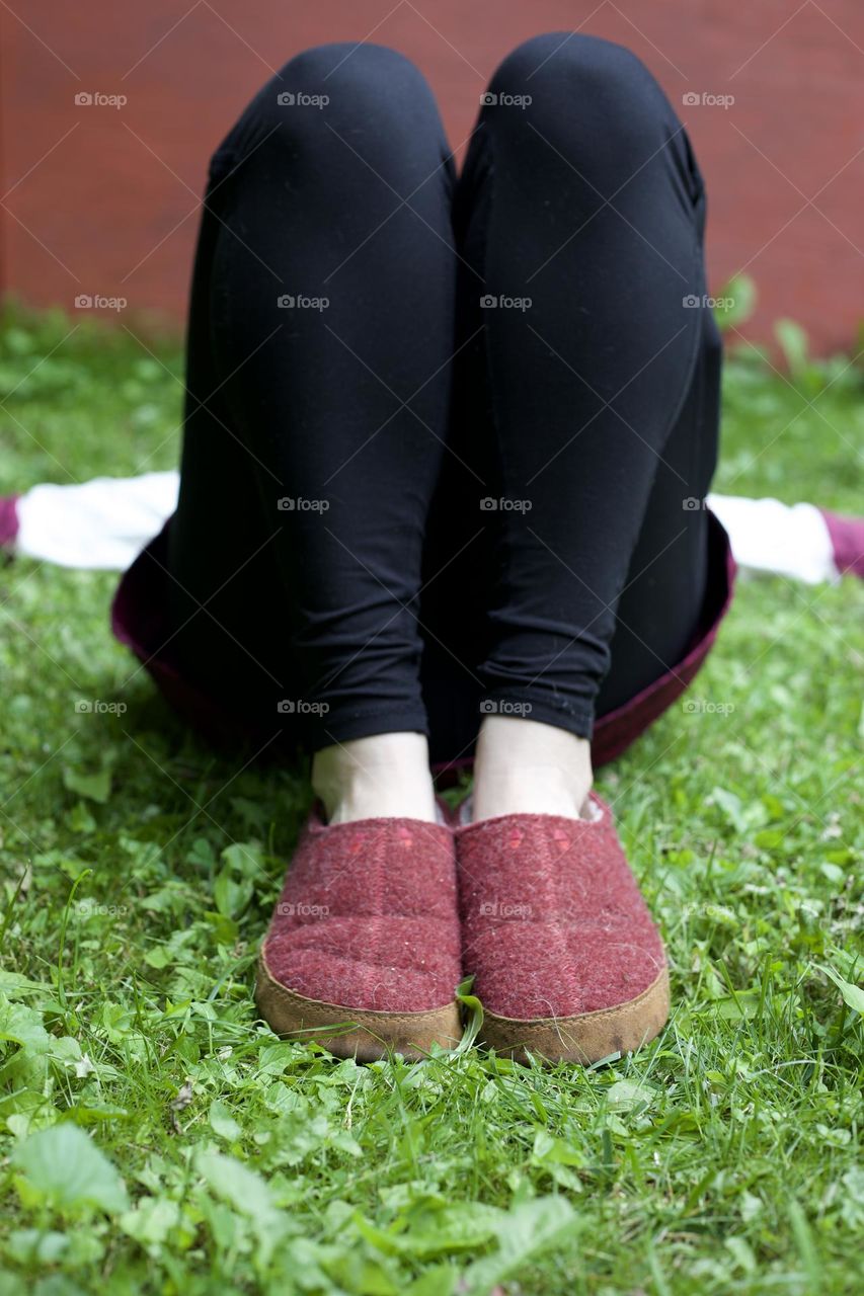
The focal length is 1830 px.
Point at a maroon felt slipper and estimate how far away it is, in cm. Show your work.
Pixel: (559, 936)
Edges: (513, 817), (604, 1055)
Span in the image = sqrt((604 - 513)^2 + (1055 - 817)^2) = 255 px
True span ≈ 13.0 cm
Depth = focal length * true span / span in the image = 1830 * 13.0 / 255 = 93.3 cm
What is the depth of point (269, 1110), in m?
0.88
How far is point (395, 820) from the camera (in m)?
0.97
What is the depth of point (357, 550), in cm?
98.5
